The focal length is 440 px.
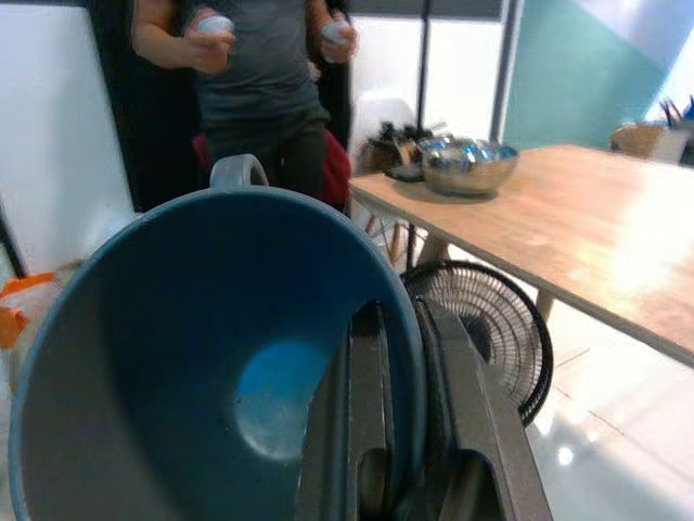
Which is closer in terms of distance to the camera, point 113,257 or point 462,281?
point 113,257

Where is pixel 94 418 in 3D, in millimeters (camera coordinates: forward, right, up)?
(100, -57, -38)

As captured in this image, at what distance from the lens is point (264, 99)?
0.989 metres

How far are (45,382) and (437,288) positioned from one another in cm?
70.6

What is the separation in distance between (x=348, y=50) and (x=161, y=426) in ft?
3.255

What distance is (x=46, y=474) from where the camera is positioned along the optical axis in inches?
3.41

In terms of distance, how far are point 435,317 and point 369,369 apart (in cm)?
1.7

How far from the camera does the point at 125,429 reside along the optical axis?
0.108m

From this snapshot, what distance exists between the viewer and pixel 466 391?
63 mm

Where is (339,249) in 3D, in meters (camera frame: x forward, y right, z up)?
(0.088, -0.001, 0.001)

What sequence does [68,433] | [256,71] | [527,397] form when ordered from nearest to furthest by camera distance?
[68,433], [527,397], [256,71]

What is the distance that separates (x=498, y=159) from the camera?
67.2 centimetres

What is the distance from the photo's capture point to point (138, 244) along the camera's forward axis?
95 mm

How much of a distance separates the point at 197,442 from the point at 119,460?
2.0 cm

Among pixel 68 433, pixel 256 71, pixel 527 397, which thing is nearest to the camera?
pixel 68 433

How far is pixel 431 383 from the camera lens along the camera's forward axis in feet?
0.224

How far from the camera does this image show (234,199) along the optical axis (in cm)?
9.1

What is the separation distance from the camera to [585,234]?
57.6cm

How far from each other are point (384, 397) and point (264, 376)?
7.6cm

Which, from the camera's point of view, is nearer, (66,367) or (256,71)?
(66,367)

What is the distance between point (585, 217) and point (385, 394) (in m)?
0.664

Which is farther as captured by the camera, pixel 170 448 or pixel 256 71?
pixel 256 71

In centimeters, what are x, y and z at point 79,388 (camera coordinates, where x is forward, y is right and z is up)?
(9.7, -5.8, -3.0)
